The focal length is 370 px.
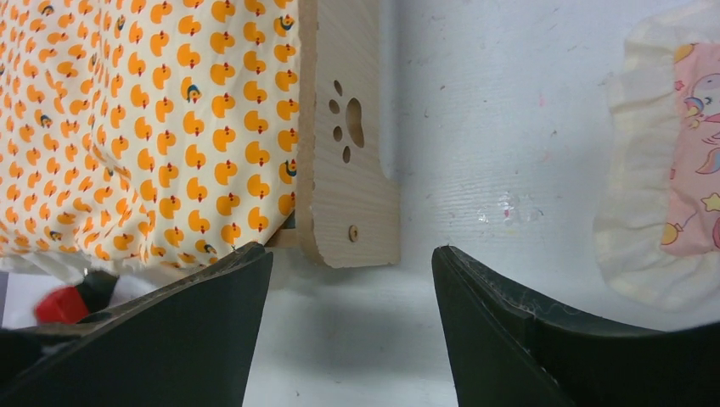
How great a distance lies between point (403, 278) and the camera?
1.119 feet

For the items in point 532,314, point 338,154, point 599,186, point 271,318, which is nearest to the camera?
point 532,314

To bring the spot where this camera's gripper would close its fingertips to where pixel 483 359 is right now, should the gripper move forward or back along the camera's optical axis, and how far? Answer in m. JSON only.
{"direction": "back", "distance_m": 0.060}

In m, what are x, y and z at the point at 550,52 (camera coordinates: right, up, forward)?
(0.163, 0.126, 0.307)

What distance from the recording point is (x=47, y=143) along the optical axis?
34.4cm

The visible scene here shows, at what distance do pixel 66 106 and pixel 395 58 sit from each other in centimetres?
29.9

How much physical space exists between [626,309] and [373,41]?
287 millimetres

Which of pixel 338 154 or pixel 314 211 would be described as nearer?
pixel 314 211

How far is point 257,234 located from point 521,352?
204 mm

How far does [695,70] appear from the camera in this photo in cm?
23.2

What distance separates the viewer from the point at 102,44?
11.27 inches

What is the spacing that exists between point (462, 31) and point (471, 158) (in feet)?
0.404

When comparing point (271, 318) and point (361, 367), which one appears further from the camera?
point (271, 318)

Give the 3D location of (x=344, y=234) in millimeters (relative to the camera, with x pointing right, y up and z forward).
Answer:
(-9, -21, 248)

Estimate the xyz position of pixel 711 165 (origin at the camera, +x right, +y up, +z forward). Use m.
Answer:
(0.208, 0.022, 0.214)

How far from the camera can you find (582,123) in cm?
29.1

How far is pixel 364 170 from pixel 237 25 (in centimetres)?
13.4

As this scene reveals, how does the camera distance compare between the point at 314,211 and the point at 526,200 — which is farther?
the point at 526,200

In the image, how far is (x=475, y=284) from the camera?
97mm

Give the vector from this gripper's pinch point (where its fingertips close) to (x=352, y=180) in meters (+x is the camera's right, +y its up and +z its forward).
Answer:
(0.000, 0.034, 0.113)

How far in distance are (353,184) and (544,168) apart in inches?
6.32

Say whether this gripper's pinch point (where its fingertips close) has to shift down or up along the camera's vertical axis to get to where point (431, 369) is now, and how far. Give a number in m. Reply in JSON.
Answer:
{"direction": "down", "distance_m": 0.127}

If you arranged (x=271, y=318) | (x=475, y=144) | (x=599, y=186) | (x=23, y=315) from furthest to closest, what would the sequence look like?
(x=23, y=315) > (x=271, y=318) > (x=475, y=144) > (x=599, y=186)

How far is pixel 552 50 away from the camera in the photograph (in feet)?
1.007

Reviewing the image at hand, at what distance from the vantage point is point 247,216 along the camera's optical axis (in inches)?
9.88

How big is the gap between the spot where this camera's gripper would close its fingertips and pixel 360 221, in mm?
122

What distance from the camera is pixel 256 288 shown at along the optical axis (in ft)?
0.418
